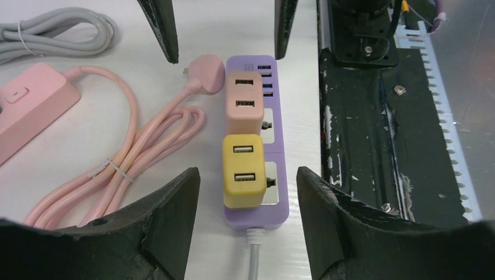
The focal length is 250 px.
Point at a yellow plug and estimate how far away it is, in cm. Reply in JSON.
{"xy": [244, 175], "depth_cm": 15.0}
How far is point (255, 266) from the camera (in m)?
0.190
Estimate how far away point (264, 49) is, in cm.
28.9
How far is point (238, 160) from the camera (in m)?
0.152
